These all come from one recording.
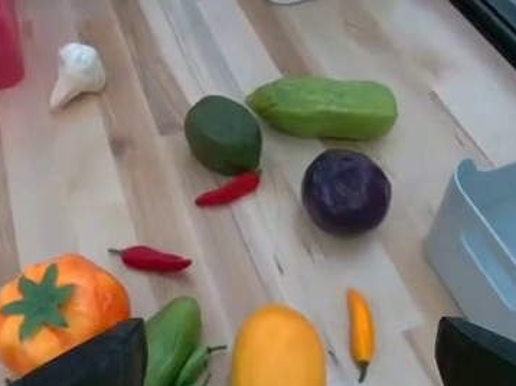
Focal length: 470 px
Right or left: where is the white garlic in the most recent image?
Left
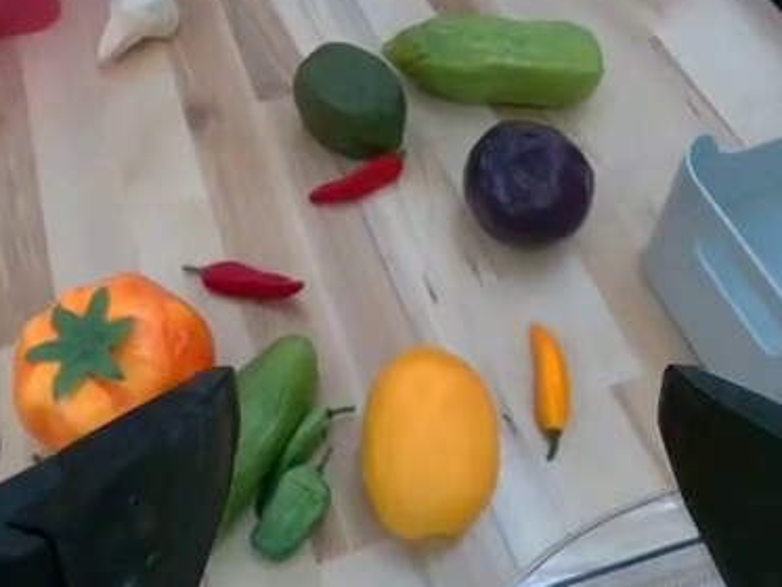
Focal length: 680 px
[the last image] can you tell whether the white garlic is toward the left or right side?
Left
